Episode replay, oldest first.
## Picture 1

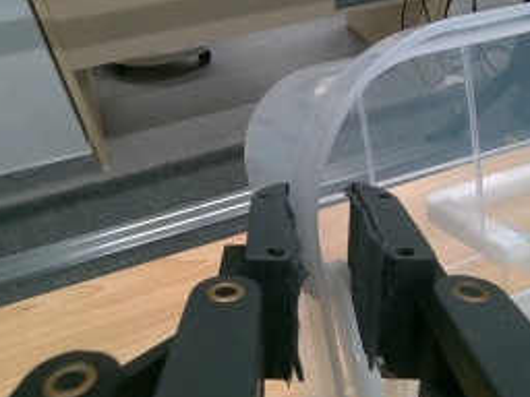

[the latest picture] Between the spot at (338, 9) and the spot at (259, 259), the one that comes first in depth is the spot at (259, 259).
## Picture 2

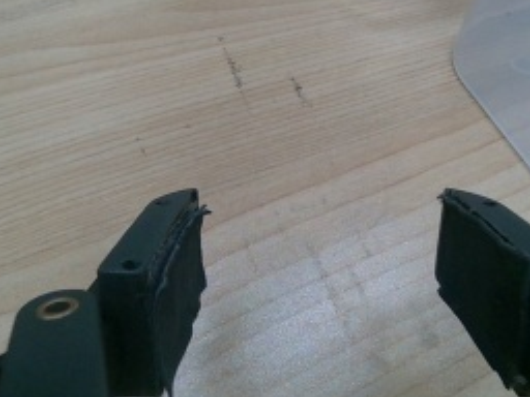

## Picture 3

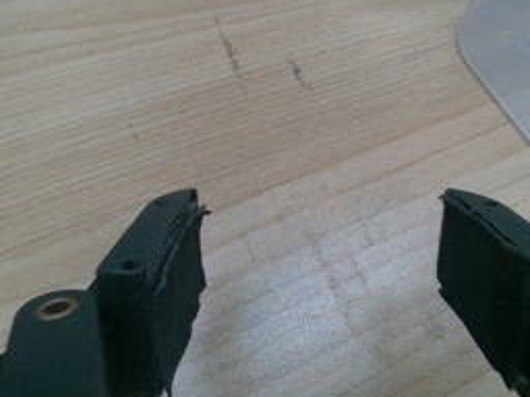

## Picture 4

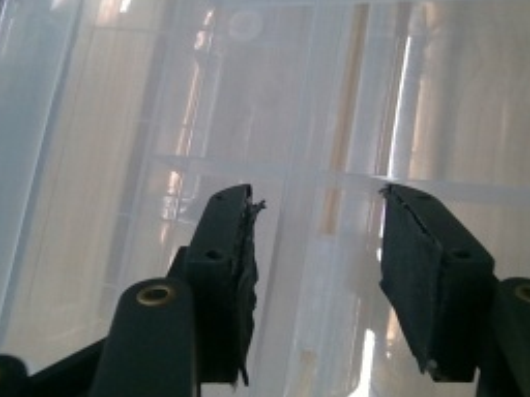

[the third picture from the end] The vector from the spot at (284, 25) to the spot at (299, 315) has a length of 0.12 m.
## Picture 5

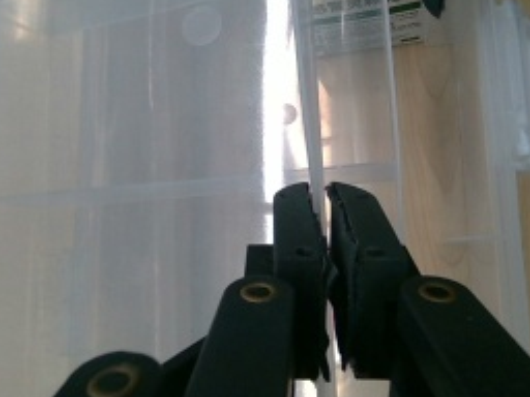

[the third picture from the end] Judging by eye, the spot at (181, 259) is 0.09 m from the camera.
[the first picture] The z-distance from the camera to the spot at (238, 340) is 0.06 m.
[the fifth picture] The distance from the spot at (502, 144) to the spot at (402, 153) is 0.10 m.
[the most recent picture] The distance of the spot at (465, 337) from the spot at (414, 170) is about 0.22 m.
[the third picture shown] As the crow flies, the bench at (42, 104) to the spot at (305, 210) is 0.11 m.
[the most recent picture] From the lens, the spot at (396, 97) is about 0.27 m away.
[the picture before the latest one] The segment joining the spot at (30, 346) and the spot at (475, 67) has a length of 0.40 m.
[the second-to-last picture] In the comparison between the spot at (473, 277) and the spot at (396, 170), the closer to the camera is the spot at (473, 277).
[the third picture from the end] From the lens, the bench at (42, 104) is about 0.17 m away.
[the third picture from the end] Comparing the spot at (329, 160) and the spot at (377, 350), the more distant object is the spot at (329, 160).
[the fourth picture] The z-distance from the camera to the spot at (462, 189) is 0.28 m.
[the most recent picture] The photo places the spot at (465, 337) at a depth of 0.06 m.
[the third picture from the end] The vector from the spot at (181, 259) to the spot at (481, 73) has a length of 0.14 m.
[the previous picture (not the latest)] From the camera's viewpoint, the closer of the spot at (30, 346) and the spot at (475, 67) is the spot at (475, 67).
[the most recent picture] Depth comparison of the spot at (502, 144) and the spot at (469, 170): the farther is the spot at (469, 170).
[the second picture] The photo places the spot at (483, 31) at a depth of 0.19 m.
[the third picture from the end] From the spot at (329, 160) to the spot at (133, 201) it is 0.07 m.
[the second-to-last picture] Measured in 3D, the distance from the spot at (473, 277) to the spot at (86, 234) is 0.35 m.
